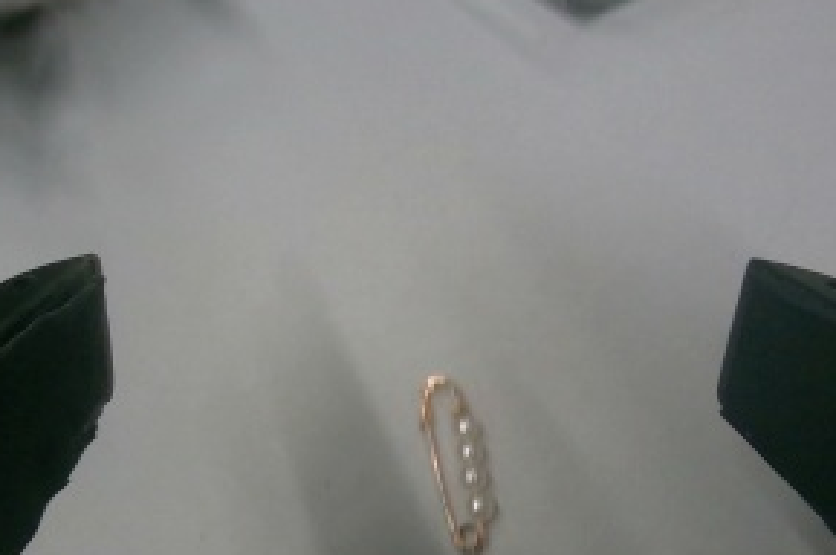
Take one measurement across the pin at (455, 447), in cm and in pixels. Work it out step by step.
Actual span: about 3.9 cm
Endpoints: (438, 378), (481, 551)
Span in the image = sqrt((481 - 438)^2 + (551 - 378)^2) = 178 px
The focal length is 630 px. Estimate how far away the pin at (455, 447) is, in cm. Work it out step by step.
Depth = focal length * actual span / span in the image = 630 * 3.9 / 178 = 13.8 cm
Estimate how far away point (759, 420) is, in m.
0.085
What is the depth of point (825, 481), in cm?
7.5
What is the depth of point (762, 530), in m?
0.118
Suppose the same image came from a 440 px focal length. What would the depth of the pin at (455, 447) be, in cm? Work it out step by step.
Depth = focal length * actual span / span in the image = 440 * 3.9 / 178 = 9.6 cm
